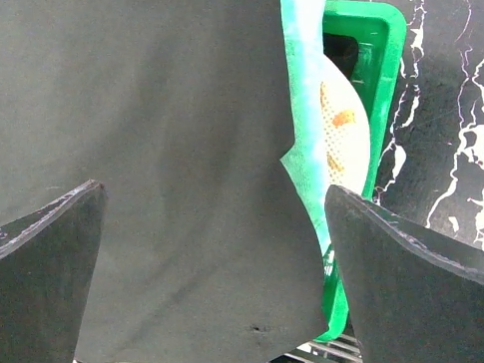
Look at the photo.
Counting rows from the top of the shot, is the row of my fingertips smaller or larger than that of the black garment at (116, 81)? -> The row number is larger for the fingertips.
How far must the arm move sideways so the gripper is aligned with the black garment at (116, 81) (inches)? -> Just about 1.9 in left.
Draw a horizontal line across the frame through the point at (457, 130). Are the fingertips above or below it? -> The fingertips appear below the point at (457, 130) in the frame.
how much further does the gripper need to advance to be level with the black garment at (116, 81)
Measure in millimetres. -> Roughly 69 mm.
